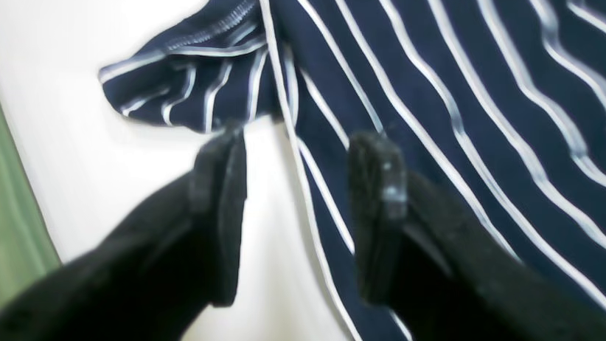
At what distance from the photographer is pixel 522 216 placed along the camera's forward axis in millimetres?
250

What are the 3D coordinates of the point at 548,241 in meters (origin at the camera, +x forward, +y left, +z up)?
(0.246, -0.152, -0.044)

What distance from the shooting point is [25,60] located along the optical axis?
11.73 inches

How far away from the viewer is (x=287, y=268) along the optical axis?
0.27m

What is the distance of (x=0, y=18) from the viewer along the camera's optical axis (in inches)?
11.98

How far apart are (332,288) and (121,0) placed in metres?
0.25

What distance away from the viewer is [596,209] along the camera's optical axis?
0.25m

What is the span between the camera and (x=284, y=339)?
0.860 ft

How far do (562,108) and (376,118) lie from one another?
0.12 meters

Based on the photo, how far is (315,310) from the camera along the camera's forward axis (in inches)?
10.29

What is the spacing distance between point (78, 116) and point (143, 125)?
1.99 inches

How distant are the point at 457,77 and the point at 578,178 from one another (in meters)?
0.10

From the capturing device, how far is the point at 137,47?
0.934 feet

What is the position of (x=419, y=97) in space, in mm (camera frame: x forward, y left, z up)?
(261, -75, 47)

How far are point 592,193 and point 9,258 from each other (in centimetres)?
37.8

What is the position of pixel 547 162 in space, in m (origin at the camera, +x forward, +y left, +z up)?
(0.254, -0.155, 0.005)

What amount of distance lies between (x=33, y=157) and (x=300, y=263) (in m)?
0.21

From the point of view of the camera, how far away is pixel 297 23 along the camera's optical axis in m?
0.26
